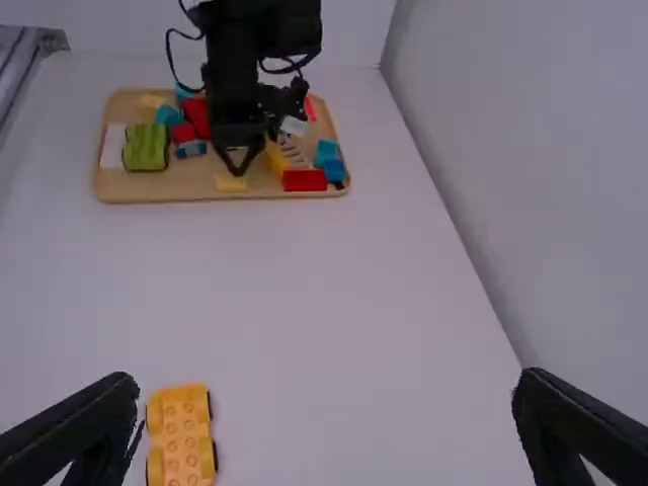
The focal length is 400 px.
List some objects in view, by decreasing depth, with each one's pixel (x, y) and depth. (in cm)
1. yellow toy block: [152, 101], 68.3 cm
2. blue toy block: [181, 94], 67.8 cm
3. blue toy block: [327, 149], 65.7 cm
4. blue toy block: [167, 115], 63.8 cm
5. blue toy block: [334, 169], 62.6 cm
6. blue toy block: [196, 147], 61.7 cm
7. red toy block: [184, 133], 61.5 cm
8. red toy block: [294, 179], 60.4 cm
9. wooden tray: [192, 179], 59.3 cm
10. yellow toy block: [182, 452], 36.3 cm

